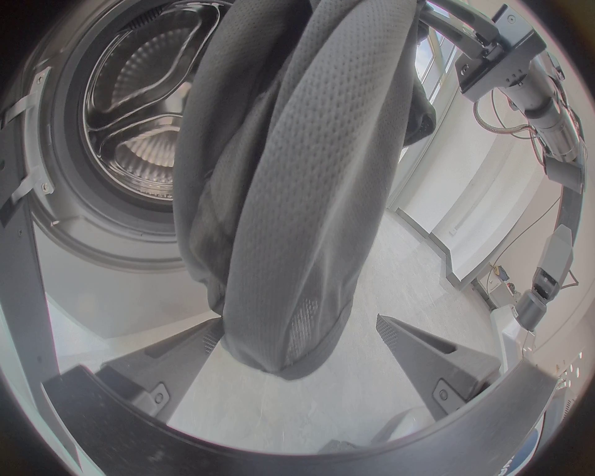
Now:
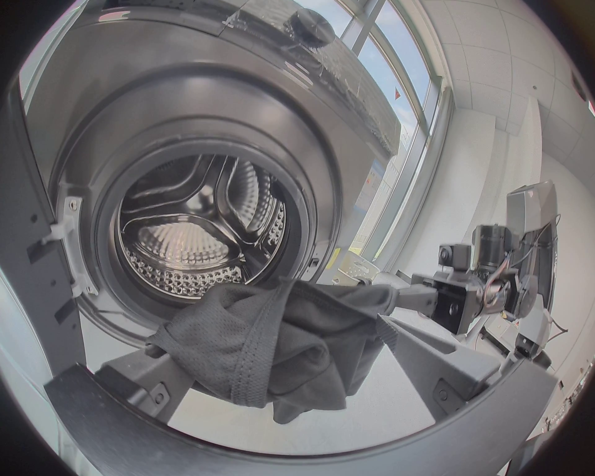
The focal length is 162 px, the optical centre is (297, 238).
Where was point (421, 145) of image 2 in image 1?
[435, 79]
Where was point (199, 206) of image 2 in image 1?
[183, 105]
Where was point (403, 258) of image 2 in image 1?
[404, 198]
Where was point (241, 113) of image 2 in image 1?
out of view
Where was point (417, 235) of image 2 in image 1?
[422, 173]
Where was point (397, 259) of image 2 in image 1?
[399, 195]
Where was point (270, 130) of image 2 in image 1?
out of view
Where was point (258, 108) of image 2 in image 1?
out of view
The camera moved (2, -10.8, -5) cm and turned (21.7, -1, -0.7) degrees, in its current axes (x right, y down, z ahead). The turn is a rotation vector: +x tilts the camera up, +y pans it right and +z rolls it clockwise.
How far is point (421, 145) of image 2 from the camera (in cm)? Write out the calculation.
Match in image 1: (435, 79)
Lens distortion: too large to triangulate
Depth by eye ≈ 153.7 cm
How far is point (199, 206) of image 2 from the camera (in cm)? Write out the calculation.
Match in image 1: (183, 105)
Lens distortion: too large to triangulate
Depth by eye ≈ 41.4 cm
